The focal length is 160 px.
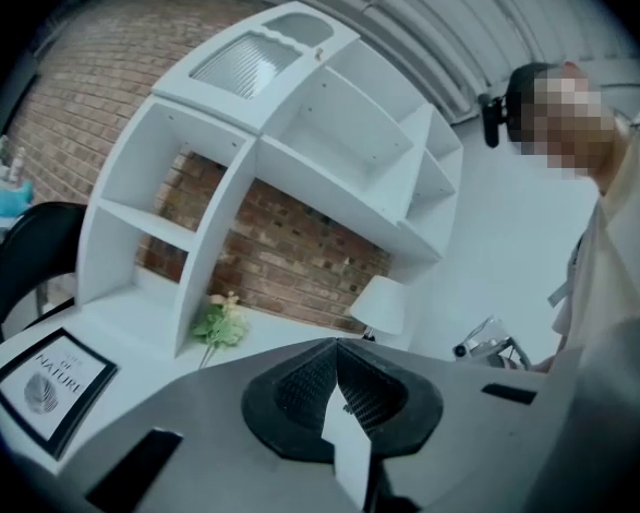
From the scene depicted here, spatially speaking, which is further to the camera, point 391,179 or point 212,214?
point 391,179

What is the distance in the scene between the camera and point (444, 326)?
49.3 centimetres

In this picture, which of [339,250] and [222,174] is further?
[339,250]

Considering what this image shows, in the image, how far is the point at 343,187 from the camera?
358mm

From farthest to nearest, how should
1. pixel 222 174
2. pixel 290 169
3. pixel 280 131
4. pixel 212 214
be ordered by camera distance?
pixel 222 174, pixel 280 131, pixel 290 169, pixel 212 214

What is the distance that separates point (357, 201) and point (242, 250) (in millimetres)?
423

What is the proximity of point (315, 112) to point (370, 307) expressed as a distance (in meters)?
0.71

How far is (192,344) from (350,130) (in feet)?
2.70

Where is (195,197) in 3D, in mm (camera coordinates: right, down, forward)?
(-431, -205, 485)

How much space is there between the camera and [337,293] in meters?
0.72

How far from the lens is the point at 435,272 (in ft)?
1.77

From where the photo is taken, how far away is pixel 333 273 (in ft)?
2.32

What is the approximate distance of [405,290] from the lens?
509 mm

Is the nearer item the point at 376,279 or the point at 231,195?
the point at 231,195

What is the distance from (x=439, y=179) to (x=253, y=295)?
852mm

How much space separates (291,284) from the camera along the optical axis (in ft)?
2.11

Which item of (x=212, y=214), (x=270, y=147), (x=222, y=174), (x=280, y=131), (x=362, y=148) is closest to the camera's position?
(x=212, y=214)

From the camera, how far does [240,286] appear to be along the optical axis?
22.53 inches

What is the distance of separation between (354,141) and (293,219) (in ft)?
1.28

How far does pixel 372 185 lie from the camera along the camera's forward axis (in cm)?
59.5

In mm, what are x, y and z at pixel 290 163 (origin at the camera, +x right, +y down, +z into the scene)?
(-67, -208, 339)

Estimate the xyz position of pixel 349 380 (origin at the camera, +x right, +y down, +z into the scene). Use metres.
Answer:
(0.018, 0.079, 0.089)

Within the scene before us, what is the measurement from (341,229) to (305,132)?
1.363 ft
